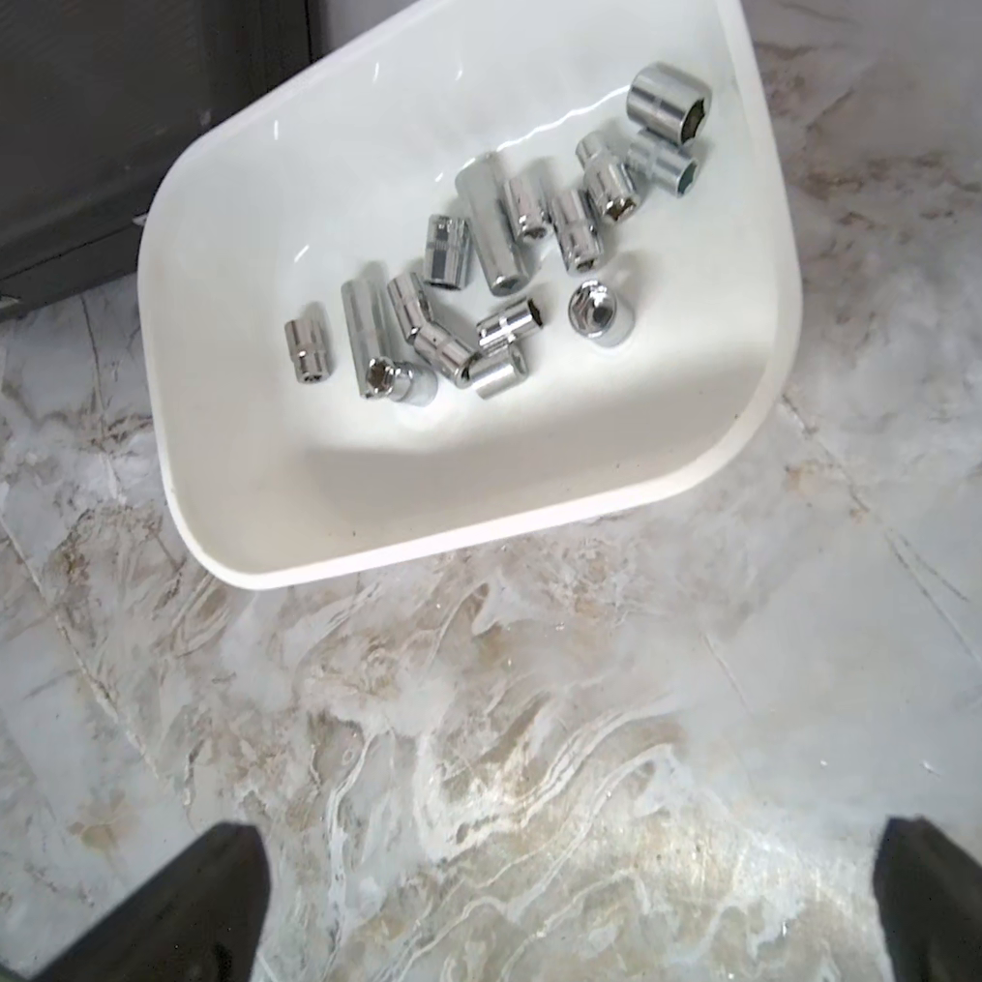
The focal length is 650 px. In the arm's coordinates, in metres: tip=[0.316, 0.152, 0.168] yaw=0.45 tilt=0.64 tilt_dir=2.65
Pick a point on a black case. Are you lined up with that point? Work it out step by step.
Black case: pixel (49, 42)
Where the gripper would land if lowered vertically: (751, 653)
Gap right in the image ≈ -0.299 m
Gap up in the image ≈ 0.246 m
Image right, in the arm's axes = (cos(yaw), sin(yaw)) = (cos(0.45), sin(0.45)) = (0.900, 0.435)
Image up, in the arm's axes = (-sin(yaw), cos(yaw)) = (-0.435, 0.900)
Move = gap right * image right + gap up * image up = -0.299 * (0.900, 0.435) + 0.246 * (-0.435, 0.900) = (-0.376, 0.091) m
Target = tip + move = (0.316, 0.152) + (-0.376, 0.091) = (-0.060, 0.243) m
Length of the move = sqrt((-0.376)^2 + 0.091^2) = 0.387 m
Lined up (within 0.02 m)? 0.387 >= 0.02, so no
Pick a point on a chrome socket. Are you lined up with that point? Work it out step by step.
Chrome socket: pixel (669, 98)
Where the gripper would land if lowered vertically: (751, 653)
Gap right in the image ≈ -0.023 m
Gap up in the image ≈ 0.181 m
Image right, in the arm's axes = (cos(yaw), sin(yaw)) = (cos(0.45), sin(0.45)) = (0.900, 0.435)
Image up, in the arm's axes = (-sin(yaw), cos(yaw)) = (-0.435, 0.900)
Move = gap right * image right + gap up * image up = -0.023 * (0.900, 0.435) + 0.181 * (-0.435, 0.900) = (-0.099, 0.153) m
Target = tip + move = (0.316, 0.152) + (-0.099, 0.153) = (0.217, 0.305) m
Length of the move = sqrt((-0.099)^2 + 0.153^2) = 0.182 m
Lined up (within 0.02 m)? 0.182 >= 0.02, so no
